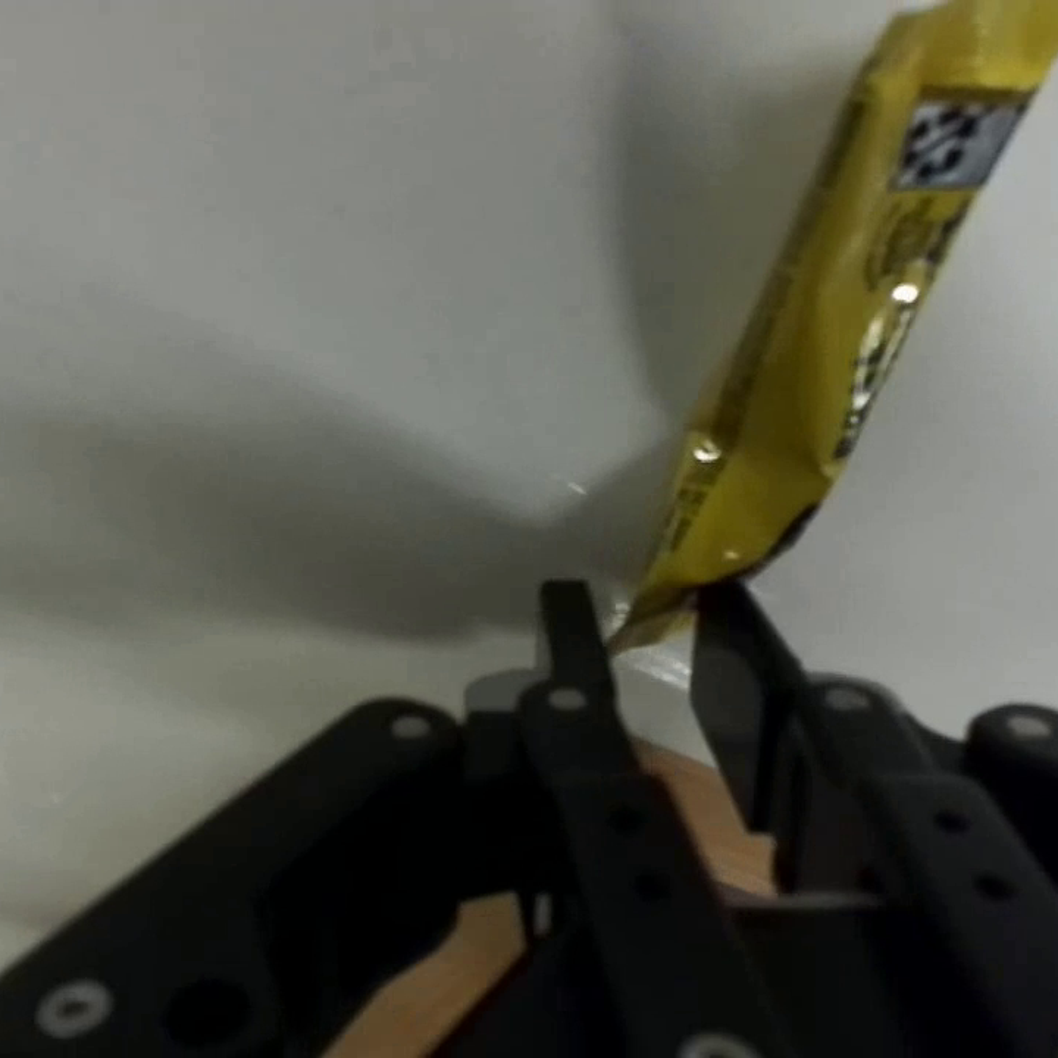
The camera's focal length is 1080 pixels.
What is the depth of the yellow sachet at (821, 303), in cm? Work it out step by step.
Physical size ≈ 1.9 cm
Endpoints: (770, 275), (900, 348)
Apparent size = √((900 - 770)² + (348 - 275)²) = 149 px
Distance from the camera = focal length · physical size / apparent size = 1080 · 1.9 / 149 = 13.8 cm
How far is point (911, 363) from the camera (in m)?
0.159
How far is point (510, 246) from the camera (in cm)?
13.8
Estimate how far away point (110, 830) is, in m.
0.211
